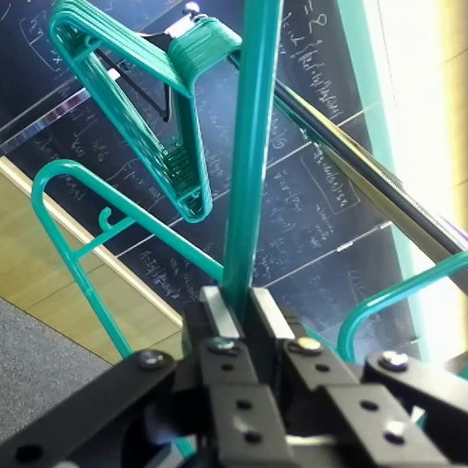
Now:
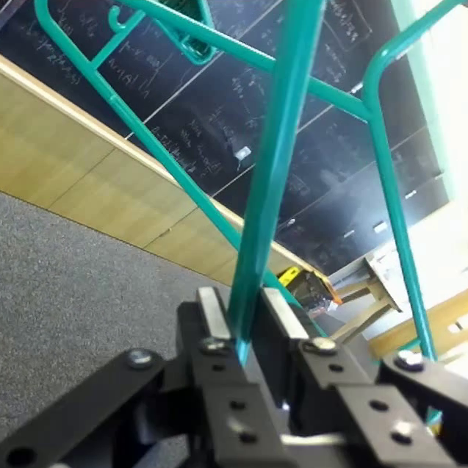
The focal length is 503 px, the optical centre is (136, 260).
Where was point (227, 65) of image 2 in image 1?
[223, 207]
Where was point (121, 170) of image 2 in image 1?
[106, 285]
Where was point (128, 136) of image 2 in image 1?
[119, 254]
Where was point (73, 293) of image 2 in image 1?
[33, 404]
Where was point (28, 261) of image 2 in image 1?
out of view
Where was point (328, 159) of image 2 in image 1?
[310, 308]
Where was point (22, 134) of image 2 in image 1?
[16, 236]
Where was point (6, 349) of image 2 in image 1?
out of view
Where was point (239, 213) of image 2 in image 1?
hidden
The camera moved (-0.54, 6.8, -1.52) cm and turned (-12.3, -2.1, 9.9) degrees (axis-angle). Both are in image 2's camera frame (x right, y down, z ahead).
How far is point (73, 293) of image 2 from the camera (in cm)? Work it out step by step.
Same point in image 1: (33, 404)
Lens distortion: small
With the camera's turn undone = (33, 404) rotated by (12.3, 2.1, -9.9) degrees = (72, 305)
Shift in y = 305 - 293 = 12 px
Pixels from centre = 305 - 260 = 45 px
Depth = (focal length * move down - pixels from centre * move ahead) / shift = (503 * 6.8 - 45 * (-1.52)) / 12 = (3420.4 - (-68.4)) / 12 = 3488.8 / 12 = 290.7 cm
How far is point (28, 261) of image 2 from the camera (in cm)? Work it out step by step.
Same point in image 1: out of view, so can't triangulate
Depth by eye: about 269.9 cm
